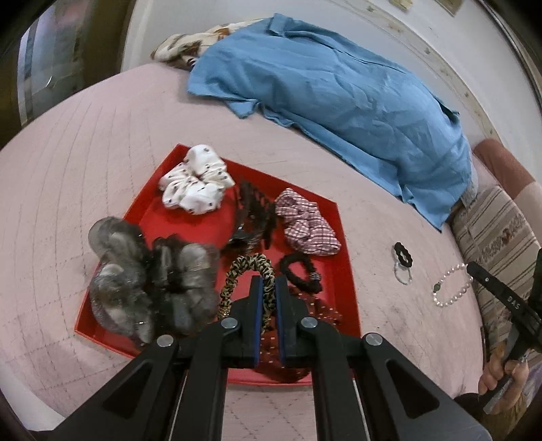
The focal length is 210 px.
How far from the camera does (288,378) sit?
14.7 cm

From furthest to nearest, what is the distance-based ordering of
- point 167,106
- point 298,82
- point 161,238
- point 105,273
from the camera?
1. point 298,82
2. point 167,106
3. point 161,238
4. point 105,273

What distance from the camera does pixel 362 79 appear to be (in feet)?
1.536

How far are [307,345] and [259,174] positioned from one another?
8.91 inches

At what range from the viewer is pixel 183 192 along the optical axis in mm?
194

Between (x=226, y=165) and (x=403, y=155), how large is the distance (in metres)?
0.529

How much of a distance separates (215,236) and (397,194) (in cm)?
54.5

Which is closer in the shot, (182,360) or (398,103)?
(182,360)

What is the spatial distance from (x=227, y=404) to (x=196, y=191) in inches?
7.74

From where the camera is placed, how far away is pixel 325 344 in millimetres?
64

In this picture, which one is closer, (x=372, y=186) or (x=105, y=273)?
(x=105, y=273)

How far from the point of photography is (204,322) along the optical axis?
120 mm

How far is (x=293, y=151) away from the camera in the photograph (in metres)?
0.418

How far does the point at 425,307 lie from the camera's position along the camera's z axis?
29.8 centimetres

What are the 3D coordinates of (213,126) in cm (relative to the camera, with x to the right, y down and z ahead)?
(-10.8, -19.4, 35.6)

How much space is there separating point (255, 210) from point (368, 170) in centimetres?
45.0

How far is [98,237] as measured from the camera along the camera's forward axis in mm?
106

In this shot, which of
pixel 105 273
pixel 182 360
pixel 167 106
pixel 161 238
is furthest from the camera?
pixel 167 106

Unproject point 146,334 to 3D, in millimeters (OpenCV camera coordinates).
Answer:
(-74, 65, 98)

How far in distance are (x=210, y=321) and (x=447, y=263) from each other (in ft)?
2.168

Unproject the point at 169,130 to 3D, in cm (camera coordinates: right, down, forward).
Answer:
(-17.3, -16.8, 30.1)

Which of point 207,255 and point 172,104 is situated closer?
point 207,255

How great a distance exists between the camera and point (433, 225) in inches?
21.72

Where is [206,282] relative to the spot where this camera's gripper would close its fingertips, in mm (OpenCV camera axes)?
(-43, 3, 4)

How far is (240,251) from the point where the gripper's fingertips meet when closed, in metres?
0.066

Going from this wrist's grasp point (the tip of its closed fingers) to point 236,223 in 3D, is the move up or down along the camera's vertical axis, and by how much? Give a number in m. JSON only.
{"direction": "up", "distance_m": 0.039}

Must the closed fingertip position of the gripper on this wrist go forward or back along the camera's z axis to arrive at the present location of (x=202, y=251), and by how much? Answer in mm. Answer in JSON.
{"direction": "forward", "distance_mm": 21}
